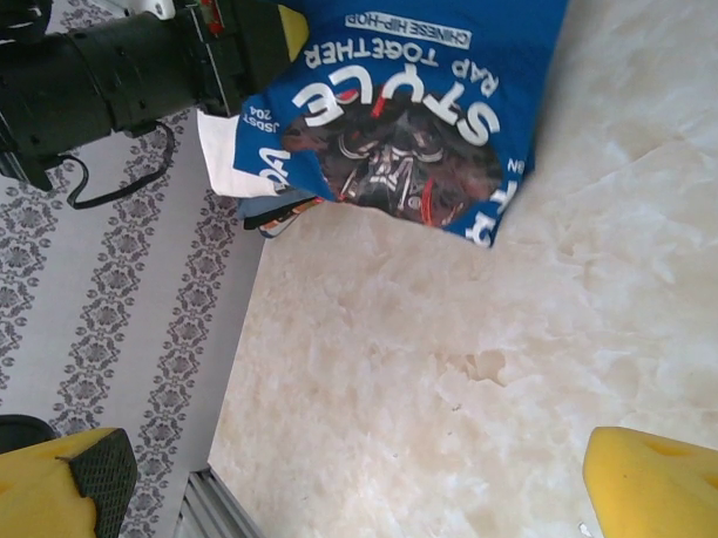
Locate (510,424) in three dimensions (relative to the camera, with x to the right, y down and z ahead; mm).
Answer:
(112, 115, 337)

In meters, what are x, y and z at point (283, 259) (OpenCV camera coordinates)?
(-0.119, -0.014, 0.725)

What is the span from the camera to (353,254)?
567 mm

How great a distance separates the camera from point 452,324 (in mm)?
409

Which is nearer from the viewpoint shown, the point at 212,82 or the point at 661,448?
the point at 661,448

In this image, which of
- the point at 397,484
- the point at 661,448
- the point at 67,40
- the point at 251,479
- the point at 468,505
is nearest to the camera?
the point at 661,448

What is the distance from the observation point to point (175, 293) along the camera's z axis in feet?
2.569

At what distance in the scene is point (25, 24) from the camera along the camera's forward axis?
0.221m

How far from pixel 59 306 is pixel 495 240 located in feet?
2.118

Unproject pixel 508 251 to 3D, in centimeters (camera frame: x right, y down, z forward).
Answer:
(12.3, -1.4, 38.0)

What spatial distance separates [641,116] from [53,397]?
0.806 meters

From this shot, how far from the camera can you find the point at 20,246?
0.658 meters

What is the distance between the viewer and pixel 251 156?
36.1 centimetres

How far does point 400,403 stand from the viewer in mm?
435

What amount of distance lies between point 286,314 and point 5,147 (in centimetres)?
46.0

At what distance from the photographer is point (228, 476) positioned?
68.6 cm

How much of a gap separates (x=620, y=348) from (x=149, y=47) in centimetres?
33.2

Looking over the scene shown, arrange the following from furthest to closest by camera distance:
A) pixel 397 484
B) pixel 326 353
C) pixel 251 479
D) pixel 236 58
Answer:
pixel 251 479 > pixel 326 353 > pixel 397 484 > pixel 236 58

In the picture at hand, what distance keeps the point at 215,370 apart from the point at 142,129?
2.058 feet

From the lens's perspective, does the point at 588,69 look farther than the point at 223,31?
Yes

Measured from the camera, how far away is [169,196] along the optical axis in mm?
773

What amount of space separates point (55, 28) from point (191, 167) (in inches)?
10.40

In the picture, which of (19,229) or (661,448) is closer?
(661,448)
